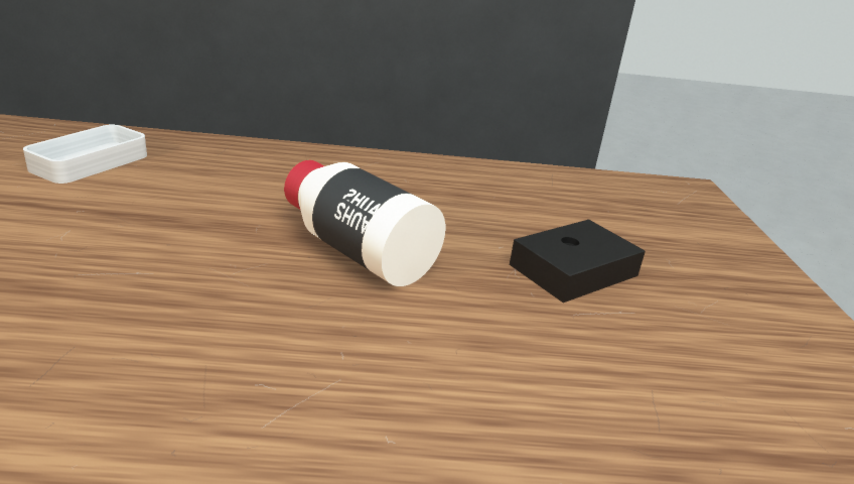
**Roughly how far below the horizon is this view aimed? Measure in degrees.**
28 degrees

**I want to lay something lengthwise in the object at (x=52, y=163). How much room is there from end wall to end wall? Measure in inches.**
2.6 in

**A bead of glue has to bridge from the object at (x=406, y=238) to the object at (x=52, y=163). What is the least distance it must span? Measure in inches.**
5.6 in

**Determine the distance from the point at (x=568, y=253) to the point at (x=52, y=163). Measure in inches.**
12.7 in

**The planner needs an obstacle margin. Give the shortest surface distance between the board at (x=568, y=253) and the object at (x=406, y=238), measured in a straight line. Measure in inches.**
1.7 in

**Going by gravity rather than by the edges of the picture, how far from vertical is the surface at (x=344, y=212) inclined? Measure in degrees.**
30 degrees

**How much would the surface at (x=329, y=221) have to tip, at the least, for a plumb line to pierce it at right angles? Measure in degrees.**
82 degrees

